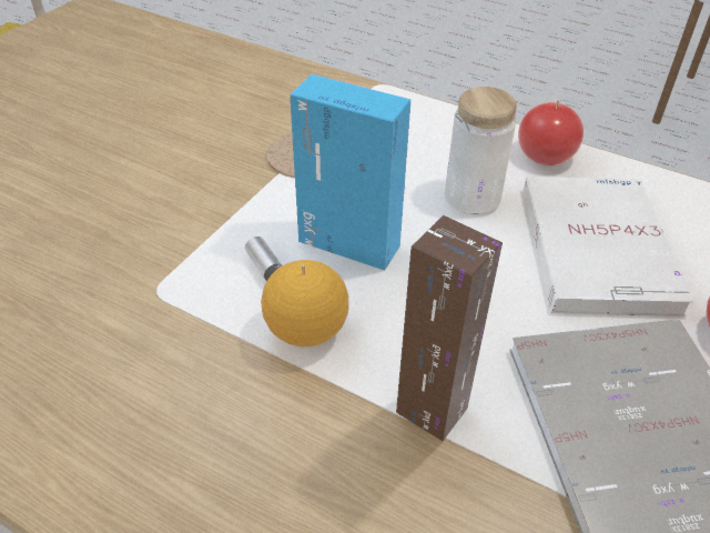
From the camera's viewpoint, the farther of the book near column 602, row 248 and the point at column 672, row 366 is the book near column 602, row 248.
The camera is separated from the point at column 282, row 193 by 77.5 centimeters.
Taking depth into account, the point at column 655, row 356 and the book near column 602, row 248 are 13.1 centimeters apart.
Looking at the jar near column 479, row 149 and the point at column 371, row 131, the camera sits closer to the point at column 371, row 131.
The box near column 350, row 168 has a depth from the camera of 62.5 centimeters.
